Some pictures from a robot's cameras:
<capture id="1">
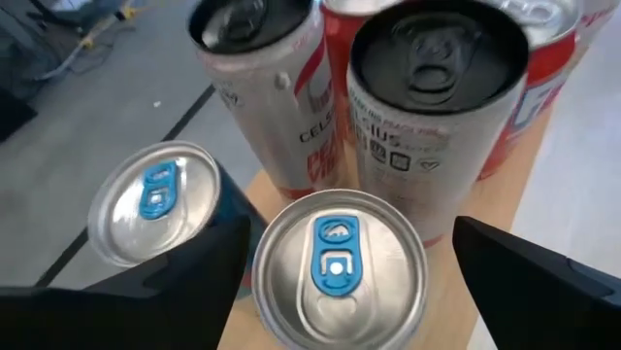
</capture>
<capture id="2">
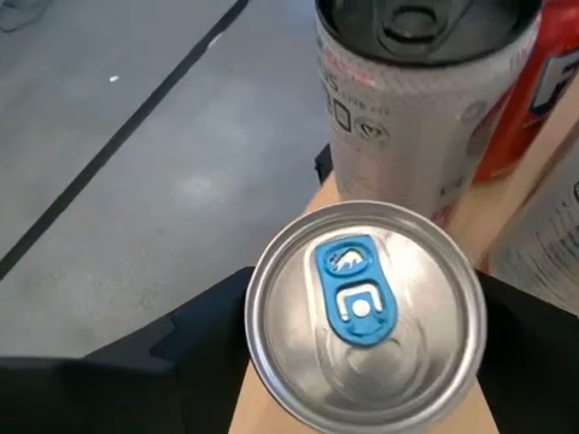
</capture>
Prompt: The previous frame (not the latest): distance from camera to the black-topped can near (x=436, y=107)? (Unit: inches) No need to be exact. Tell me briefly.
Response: Relative to the camera, the black-topped can near (x=436, y=107) sits at a depth of 4 inches.

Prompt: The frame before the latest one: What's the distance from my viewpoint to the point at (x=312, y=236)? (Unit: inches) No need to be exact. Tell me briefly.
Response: The point at (x=312, y=236) has a depth from the camera of 5 inches.

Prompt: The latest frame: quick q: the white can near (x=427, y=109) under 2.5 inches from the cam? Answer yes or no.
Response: No.

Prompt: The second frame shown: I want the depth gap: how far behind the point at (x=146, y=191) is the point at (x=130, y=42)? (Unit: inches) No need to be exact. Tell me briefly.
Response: The front-to-back separation from the point at (x=146, y=191) back to the point at (x=130, y=42) is 16 inches.

